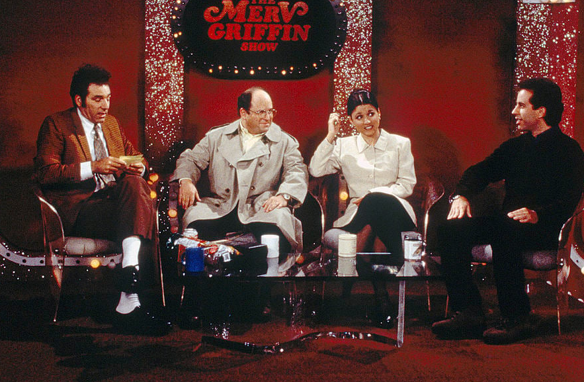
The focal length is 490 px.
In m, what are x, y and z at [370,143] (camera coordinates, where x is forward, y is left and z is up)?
(3.69, -0.60, 0.36)

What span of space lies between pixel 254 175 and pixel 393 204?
3.41 ft

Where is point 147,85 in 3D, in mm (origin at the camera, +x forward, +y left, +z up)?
(3693, 1076, 782)

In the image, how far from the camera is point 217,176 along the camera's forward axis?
3.64m

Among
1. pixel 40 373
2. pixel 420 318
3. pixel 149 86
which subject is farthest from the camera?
pixel 149 86

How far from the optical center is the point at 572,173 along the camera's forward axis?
2.93m

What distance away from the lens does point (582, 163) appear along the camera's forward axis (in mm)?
2966

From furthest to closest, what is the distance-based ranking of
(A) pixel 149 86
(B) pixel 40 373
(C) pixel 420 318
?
1. (A) pixel 149 86
2. (C) pixel 420 318
3. (B) pixel 40 373

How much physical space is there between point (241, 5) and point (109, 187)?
165 centimetres

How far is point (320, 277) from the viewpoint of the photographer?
245 cm

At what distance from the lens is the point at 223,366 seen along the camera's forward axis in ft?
7.86

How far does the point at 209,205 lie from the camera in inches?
140

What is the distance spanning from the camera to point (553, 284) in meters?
3.74

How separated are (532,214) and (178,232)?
7.61ft

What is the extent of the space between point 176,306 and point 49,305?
0.87 metres

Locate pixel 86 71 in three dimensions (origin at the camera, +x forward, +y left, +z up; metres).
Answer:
(3.65, 1.50, 0.88)

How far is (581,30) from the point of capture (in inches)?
142

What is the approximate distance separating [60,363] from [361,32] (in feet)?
9.68

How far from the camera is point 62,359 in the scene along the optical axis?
248 centimetres

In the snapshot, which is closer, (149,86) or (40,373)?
(40,373)

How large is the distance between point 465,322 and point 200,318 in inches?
62.7

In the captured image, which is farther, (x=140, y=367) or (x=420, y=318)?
(x=420, y=318)

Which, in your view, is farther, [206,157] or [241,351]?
[206,157]
